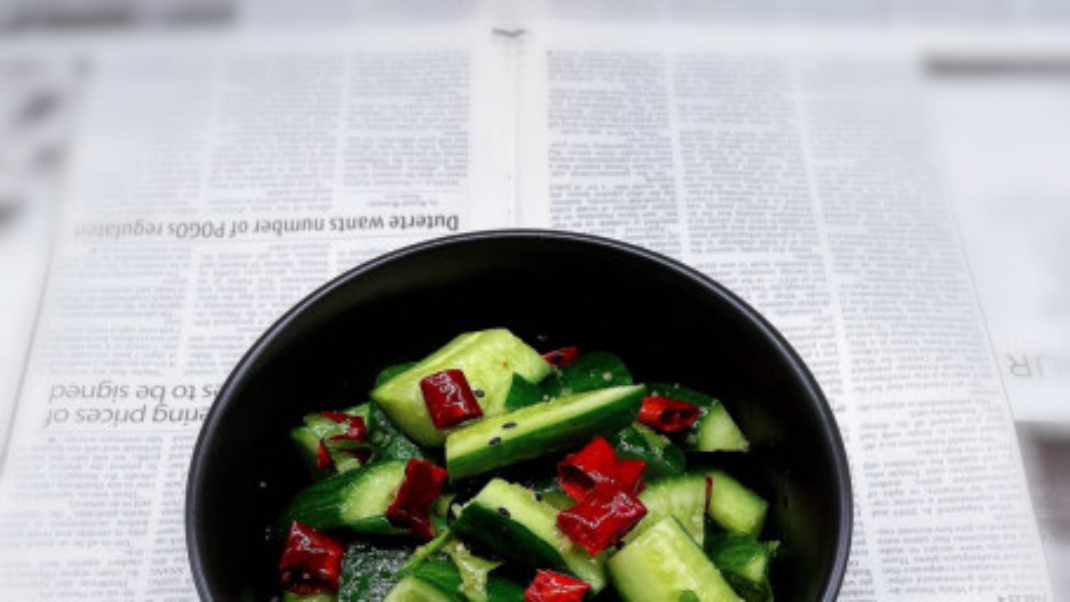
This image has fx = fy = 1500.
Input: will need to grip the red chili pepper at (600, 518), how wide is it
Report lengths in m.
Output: About 0.013 meters, judging by the image.
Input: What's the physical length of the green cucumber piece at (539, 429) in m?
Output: I'd put the green cucumber piece at (539, 429) at 0.050 meters.
